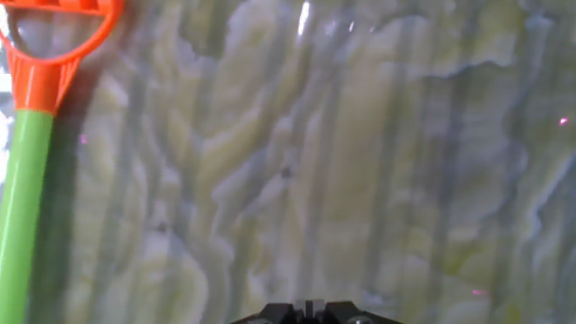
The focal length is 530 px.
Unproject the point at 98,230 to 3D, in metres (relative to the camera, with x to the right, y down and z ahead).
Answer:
(-0.113, 0.041, 0.326)

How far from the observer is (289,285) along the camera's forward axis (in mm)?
322

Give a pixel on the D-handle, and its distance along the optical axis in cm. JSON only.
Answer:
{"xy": [51, 15], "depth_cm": 34.3}

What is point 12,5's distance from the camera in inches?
12.83

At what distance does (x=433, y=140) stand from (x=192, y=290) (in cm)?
17.5

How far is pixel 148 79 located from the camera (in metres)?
0.34

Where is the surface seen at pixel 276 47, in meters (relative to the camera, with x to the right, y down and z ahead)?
(-0.007, -0.073, 0.340)

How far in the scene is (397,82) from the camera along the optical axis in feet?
1.10

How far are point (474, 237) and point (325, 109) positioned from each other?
0.12 m

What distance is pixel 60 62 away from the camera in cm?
32.1

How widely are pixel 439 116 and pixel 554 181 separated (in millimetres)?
84

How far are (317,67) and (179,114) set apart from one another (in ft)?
0.30

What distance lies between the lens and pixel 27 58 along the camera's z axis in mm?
317

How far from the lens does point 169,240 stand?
1.068ft

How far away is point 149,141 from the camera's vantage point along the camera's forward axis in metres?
0.33
